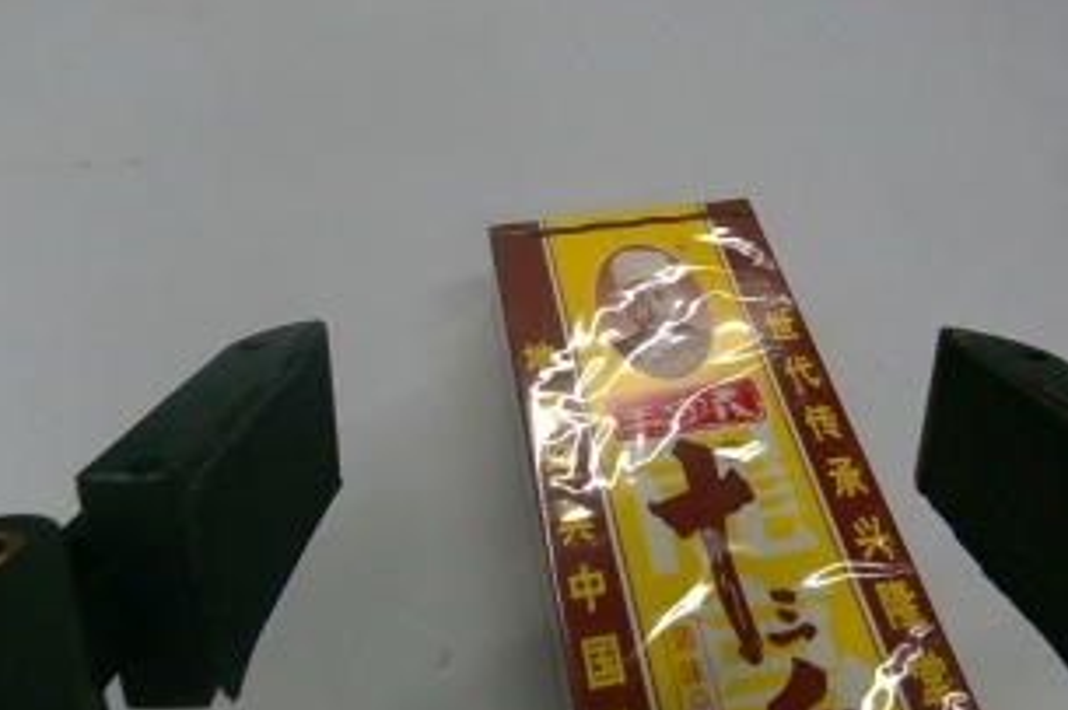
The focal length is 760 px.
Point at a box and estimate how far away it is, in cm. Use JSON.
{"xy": [751, 627], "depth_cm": 11.6}
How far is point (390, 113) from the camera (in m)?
0.219
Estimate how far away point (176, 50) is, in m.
0.232
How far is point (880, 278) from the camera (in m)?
0.189
